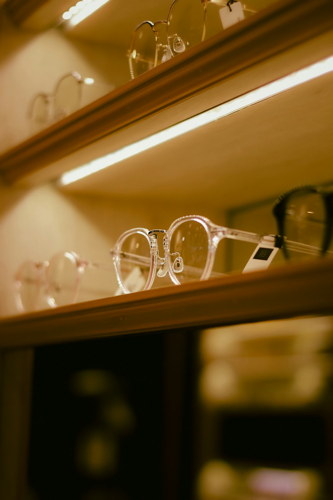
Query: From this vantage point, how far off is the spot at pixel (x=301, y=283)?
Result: Roughly 468 millimetres
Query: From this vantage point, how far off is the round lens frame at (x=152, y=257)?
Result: Roughly 609 millimetres
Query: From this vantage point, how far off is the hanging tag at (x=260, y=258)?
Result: Roughly 583 millimetres
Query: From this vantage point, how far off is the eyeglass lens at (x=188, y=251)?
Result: Roughly 604 millimetres
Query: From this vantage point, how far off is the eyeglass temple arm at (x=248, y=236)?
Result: Roughly 581 millimetres
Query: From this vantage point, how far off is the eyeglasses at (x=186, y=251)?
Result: Roughly 604 millimetres
